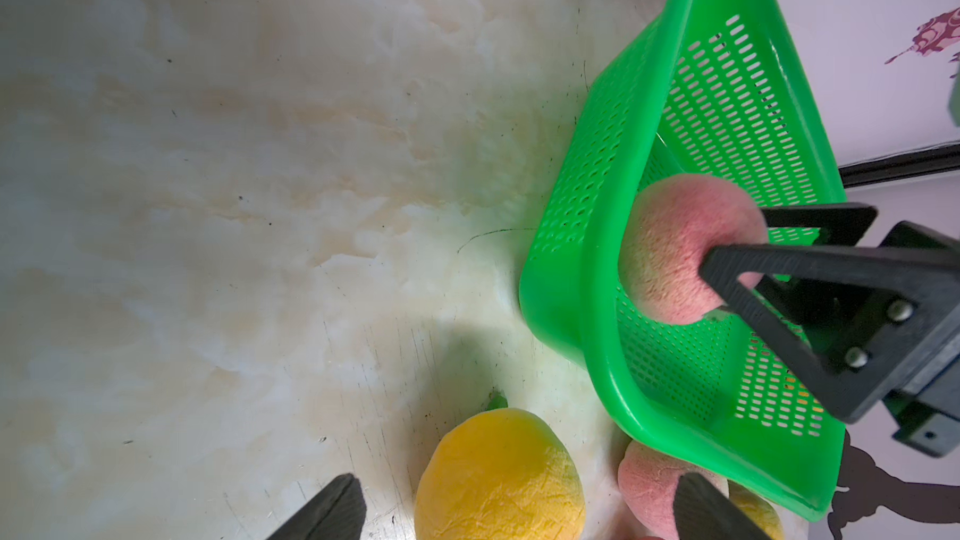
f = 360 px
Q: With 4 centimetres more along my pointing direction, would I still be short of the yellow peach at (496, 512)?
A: No.
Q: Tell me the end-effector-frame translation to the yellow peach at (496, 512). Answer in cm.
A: left: 0.6 / down: 4.2 / forward: 2.4
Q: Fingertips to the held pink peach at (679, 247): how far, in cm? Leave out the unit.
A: 12.7
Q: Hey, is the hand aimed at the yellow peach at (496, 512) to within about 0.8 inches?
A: No.
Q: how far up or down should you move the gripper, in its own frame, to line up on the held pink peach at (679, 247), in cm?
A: up: 3.2
